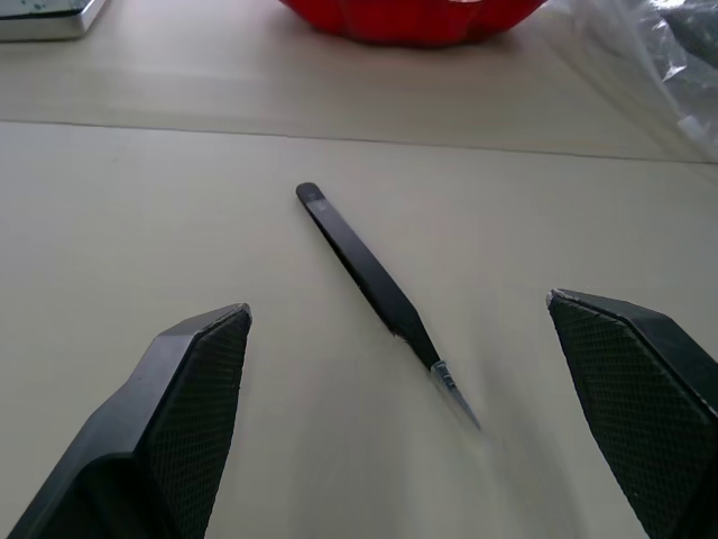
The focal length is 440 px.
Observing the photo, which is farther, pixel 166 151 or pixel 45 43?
pixel 45 43

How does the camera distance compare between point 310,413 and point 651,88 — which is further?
point 651,88

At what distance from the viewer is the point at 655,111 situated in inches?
9.62

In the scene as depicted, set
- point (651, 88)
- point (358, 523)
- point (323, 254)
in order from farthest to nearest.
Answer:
point (651, 88), point (323, 254), point (358, 523)

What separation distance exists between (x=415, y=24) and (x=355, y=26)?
0.133 feet

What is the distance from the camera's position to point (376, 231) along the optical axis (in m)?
0.17

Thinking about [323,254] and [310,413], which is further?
[323,254]

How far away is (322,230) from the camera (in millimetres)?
170

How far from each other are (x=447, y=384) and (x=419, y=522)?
0.04 meters

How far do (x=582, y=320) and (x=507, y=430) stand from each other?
49mm

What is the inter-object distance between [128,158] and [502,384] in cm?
18.4

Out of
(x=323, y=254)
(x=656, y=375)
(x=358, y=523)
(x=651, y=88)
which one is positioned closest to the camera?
(x=656, y=375)

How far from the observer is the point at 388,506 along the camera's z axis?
0.11m

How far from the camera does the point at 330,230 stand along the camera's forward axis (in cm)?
16.7

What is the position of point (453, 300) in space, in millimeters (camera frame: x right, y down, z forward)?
(32, 11, 152)

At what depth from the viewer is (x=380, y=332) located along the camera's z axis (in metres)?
0.14

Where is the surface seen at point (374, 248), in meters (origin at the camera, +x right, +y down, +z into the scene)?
(0.005, -0.007, 0.166)

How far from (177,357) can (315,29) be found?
1.057ft

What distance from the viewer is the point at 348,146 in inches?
8.52

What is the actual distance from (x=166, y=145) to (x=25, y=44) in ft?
0.50

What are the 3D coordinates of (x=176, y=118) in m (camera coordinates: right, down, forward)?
(-0.095, -0.077, 0.228)

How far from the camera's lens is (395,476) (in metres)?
0.11

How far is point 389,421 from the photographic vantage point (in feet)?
0.40
